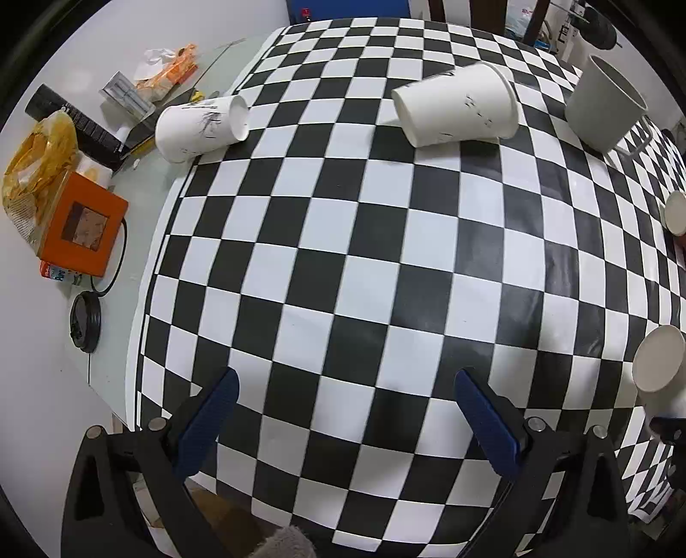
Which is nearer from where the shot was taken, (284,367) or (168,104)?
(284,367)

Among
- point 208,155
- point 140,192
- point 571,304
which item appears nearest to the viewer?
point 571,304

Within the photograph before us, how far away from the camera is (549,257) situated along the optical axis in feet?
0.515

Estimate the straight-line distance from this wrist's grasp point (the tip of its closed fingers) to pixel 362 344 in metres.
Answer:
0.044

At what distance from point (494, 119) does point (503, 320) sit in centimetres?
14.7

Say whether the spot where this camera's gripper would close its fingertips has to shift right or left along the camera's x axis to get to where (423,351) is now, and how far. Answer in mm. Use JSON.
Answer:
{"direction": "right", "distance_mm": 52}

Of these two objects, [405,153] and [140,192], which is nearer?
[405,153]

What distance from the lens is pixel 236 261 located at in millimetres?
201

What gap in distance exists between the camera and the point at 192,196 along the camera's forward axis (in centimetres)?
22.7

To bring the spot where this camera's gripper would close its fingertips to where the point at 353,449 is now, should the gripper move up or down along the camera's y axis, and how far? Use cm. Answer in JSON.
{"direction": "down", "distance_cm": 7.6}

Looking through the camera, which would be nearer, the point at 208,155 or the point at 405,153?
the point at 405,153

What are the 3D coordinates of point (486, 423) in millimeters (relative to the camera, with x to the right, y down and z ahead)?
(51, 48, 77)

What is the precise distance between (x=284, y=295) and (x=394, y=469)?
150 millimetres

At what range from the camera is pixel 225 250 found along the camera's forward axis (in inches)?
8.09

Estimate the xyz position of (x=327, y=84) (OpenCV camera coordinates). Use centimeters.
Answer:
(-1.9, -22.6, 22.5)

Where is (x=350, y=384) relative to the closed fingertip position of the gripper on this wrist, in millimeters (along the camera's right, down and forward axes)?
(4, 28, 39)

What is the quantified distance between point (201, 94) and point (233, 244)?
0.259 m

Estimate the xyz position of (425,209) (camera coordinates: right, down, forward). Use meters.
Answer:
(0.059, -0.059, 0.181)

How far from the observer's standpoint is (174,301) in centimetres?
20.8

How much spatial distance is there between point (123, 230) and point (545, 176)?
18.85 inches

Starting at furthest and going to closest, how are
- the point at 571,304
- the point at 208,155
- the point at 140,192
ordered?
the point at 140,192 → the point at 208,155 → the point at 571,304

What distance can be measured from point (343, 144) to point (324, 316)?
0.146 metres

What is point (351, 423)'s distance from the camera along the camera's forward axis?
0.538 feet

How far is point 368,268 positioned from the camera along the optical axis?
7.14 inches

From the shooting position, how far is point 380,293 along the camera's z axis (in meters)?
0.177

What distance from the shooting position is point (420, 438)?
0.505ft

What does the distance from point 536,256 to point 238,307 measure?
233mm
